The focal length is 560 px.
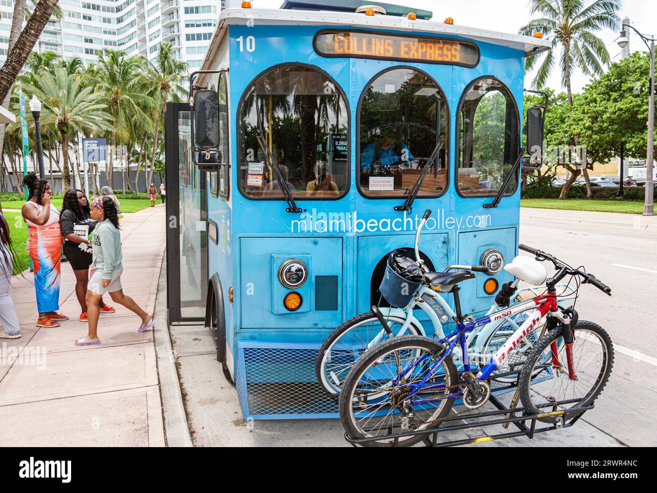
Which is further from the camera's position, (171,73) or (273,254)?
(171,73)

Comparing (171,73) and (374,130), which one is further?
(171,73)

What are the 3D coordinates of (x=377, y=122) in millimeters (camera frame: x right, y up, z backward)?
(374, 933, -4207)

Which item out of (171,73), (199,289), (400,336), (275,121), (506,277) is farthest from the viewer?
(171,73)

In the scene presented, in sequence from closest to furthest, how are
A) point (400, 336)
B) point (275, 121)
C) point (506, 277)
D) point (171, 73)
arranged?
point (400, 336) < point (275, 121) < point (506, 277) < point (171, 73)

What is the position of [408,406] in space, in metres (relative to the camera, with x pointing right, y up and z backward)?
(0.51, -1.02, -3.55)

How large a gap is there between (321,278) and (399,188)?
36.2 inches

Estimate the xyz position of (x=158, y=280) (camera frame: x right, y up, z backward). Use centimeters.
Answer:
(-312, -63, -1024)

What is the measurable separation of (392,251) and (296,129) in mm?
1160

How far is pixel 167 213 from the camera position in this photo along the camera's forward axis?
603 centimetres

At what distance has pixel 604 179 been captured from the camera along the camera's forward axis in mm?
46855

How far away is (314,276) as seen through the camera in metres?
4.22

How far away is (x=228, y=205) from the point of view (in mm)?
4289

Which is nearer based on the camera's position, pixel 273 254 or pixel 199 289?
pixel 273 254

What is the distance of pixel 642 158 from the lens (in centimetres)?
2801

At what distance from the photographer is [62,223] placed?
23.3ft

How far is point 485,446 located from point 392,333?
1040 mm

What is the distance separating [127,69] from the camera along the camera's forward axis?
5205 cm

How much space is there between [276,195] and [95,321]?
3214 millimetres

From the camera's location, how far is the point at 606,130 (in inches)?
1103

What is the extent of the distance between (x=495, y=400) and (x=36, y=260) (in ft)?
18.6

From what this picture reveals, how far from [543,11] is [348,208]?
121 feet

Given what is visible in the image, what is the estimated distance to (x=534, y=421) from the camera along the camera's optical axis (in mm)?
3725
